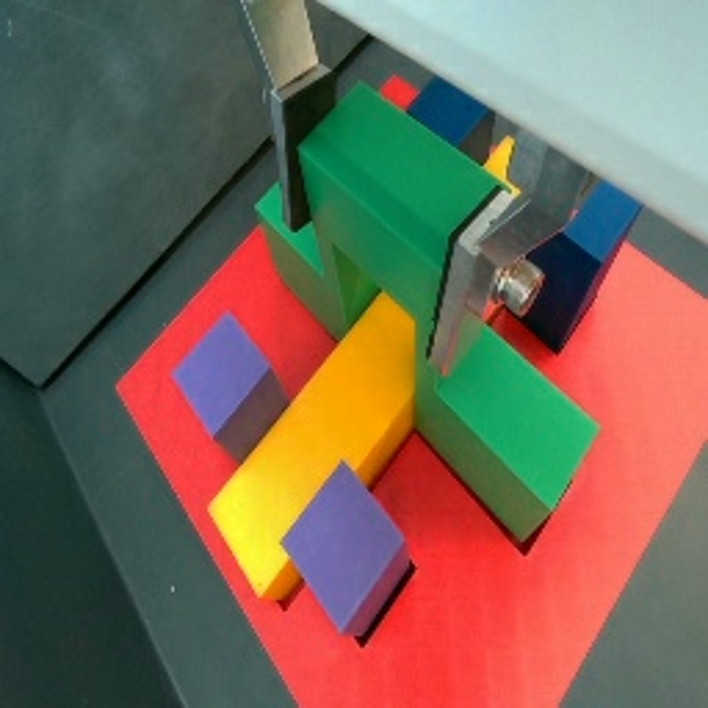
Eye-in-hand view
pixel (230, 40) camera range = 33.2 cm
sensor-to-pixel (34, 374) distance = 30.5 cm
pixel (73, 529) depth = 25.5 cm
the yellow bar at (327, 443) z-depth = 18.0 cm
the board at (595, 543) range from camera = 17.7 cm
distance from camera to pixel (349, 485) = 14.7 cm
